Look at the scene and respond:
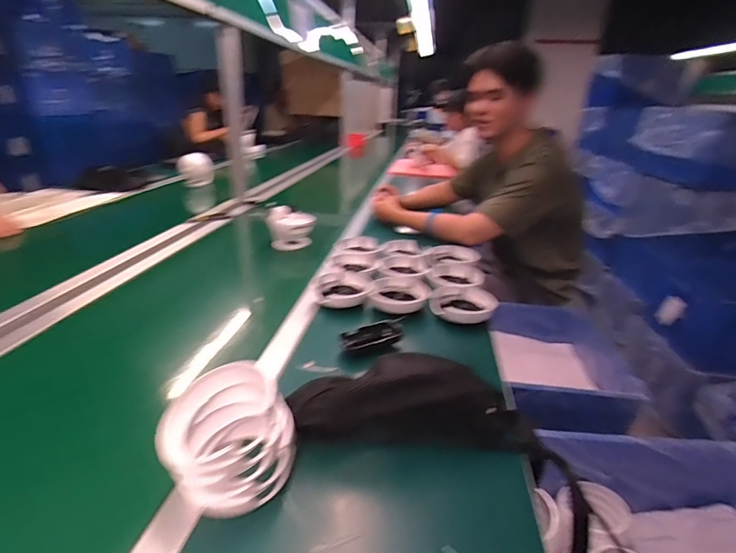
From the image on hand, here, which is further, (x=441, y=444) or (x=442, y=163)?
(x=442, y=163)

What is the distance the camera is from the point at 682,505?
2.564ft

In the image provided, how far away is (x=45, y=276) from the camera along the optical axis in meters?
1.771

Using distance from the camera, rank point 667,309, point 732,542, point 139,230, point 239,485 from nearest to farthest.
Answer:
point 239,485 → point 732,542 → point 667,309 → point 139,230

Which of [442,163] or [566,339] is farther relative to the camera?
[442,163]

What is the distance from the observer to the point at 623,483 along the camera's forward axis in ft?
2.544

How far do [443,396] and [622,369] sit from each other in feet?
2.442

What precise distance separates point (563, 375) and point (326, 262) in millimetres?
824

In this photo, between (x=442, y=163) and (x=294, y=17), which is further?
(x=442, y=163)

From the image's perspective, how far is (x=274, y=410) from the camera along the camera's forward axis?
430 mm

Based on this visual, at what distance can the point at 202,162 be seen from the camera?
75.60 inches

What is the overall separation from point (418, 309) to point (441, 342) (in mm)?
80

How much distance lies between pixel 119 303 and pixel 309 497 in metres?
1.039

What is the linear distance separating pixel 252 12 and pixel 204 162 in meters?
0.674

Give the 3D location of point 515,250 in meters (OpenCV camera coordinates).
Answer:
(0.496, -0.088, 1.367)

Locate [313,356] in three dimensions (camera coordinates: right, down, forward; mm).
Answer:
(-91, 133, 681)

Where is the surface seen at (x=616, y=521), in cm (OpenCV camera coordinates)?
(46.3, 45.5, 75.5)

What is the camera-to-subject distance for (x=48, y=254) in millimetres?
1765

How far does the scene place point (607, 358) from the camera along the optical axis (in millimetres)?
1039

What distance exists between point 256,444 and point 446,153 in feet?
7.988

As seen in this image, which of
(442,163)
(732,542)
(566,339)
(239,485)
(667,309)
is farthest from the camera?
(442,163)

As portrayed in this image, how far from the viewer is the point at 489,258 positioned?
1484mm

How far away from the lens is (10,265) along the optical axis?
1678 millimetres
